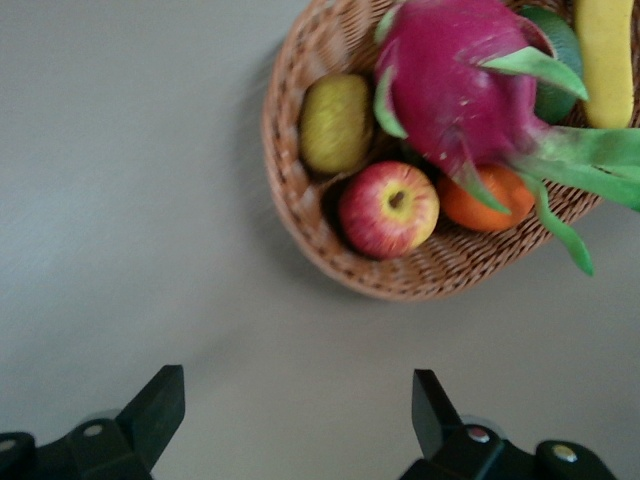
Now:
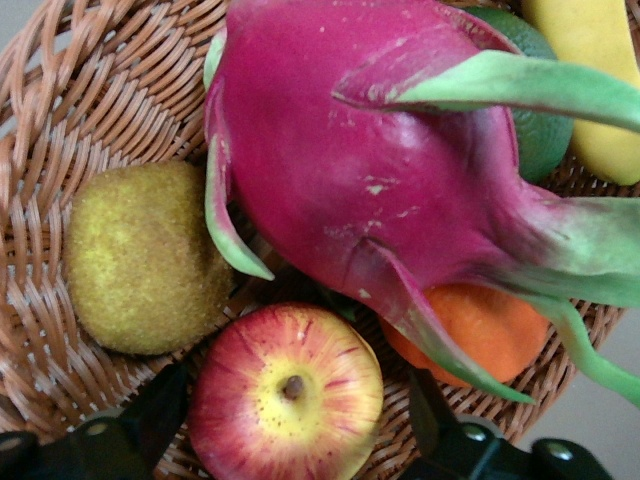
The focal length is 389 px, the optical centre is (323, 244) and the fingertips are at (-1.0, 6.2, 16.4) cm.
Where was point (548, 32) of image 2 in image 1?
[580, 32]
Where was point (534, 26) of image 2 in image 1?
[572, 27]
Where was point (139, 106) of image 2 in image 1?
[339, 42]
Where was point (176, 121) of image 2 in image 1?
[349, 52]
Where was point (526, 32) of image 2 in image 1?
[563, 31]
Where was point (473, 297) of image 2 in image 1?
[494, 176]
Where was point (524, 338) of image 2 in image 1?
[516, 205]
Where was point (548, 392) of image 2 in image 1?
[524, 246]
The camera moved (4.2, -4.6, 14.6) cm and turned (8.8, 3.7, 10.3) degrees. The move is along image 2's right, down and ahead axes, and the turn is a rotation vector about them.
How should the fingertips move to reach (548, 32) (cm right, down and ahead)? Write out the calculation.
Match in image 1: (580, 32)
Lens distortion: small
With the camera's turn undone = (580, 32) rotated by (-8.8, -3.7, -10.3) degrees = (497, 75)
Shift in x = 497 - 548 = -51 px
Pixels from centre = 497 - 323 = 174 px
Depth = (focal length × move right - pixels from centre × move ahead) / shift = (389 × 4.2 - 174 × 14.6) / (-51) = (1633.8 - 2540.4) / (-51) = -906.6 / (-51) = 17.8 cm
Right of the camera = (x - centre x) × depth / focal length = (548 - 323) × 17.8 / 389 = 10.3 cm
Down from the camera = (y - centre y) × depth / focal length = (32 - 244) × 17.8 / 389 = -9.7 cm
From the fingertips = (right, down, depth) - fingertips = (10.3, -9.7, 17.8) - (-1.0, 6.2, 16.4) = (11.3, -15.9, 1.4) cm
Would closing now pinch that exact spot? no
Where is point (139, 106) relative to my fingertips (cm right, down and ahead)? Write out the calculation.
Match in image 1: (339, 42)
Lens distortion: small
With the camera's turn undone = (339, 42) rotated by (-8.8, -3.7, -10.3) degrees = (285, 115)
Shift in x = 285 - 139 = 146 px
Pixels from centre = 285 - 323 = -38 px
Depth = (focal length × move right - pixels from centre × move ahead) / shift = (389 × 4.2 - (-38) × 14.6) / 146 = (1633.8 - (-554.8)) / 146 = 2188.6 / 146 = 15.0 cm
Right of the camera = (x - centre x) × depth / focal length = (139 - 323) × 15.0 / 389 = -7.1 cm
Down from the camera = (y - centre y) × depth / focal length = (106 - 244) × 15.0 / 389 = -5.3 cm
From the fingertips = (right, down, depth) - fingertips = (-7.1, -5.3, 15.0) - (-1.0, 6.2, 16.4) = (-6.1, -11.5, -1.4) cm
Would closing now pinch that exact spot? no
